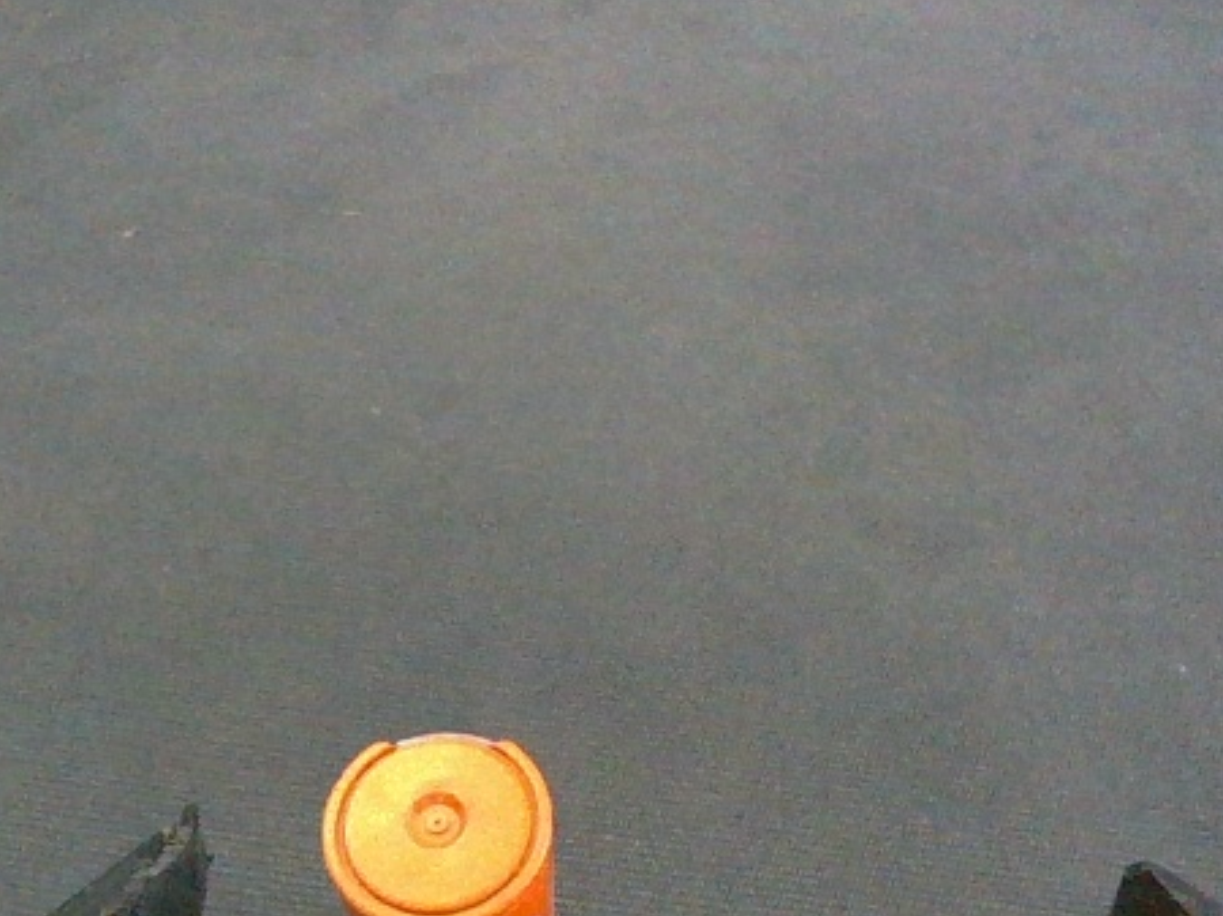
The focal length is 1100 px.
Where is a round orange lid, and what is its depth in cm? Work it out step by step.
Location: (433, 824)
Edges: (363, 885), (513, 760)
Span in pixels = √((513 − 363)² + (885 − 760)²) = 195 px
Actual span ≈ 4.0 cm
Distance from the camera = focal length × actual span / span in pixels = 1100 × 4.0 / 195 = 22.6 cm
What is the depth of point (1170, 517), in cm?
38.9
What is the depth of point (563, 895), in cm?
29.3
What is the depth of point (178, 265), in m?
0.506
